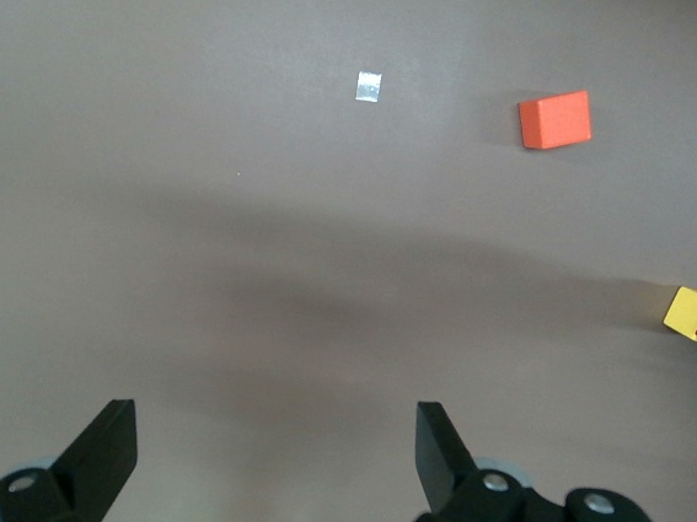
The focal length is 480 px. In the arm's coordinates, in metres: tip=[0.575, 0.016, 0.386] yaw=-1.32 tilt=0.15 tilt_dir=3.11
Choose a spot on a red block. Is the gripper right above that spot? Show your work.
Red block: pixel (556, 122)
Going straight down, the gripper lands at: (313, 206)
Error right in the picture: about 0.248 m
Error up in the picture: about 0.090 m
Picture right, in the arm's axes = (cos(yaw), sin(yaw)) = (cos(-1.32), sin(-1.32)) = (0.248, -0.969)
Picture up, in the arm's axes = (-sin(yaw), cos(yaw)) = (0.969, 0.248)
Move = error right * picture right + error up * picture up = 0.248 * (0.248, -0.969) + 0.090 * (0.969, 0.248) = (0.149, -0.218) m
Target = tip + move = (0.575, 0.016) + (0.149, -0.218) = (0.724, -0.202) m
Distance to move = sqrt(0.149^2 + (-0.218)^2) = 0.264 m
Lined up (within 0.02 m)? 0.264 >= 0.02, so no
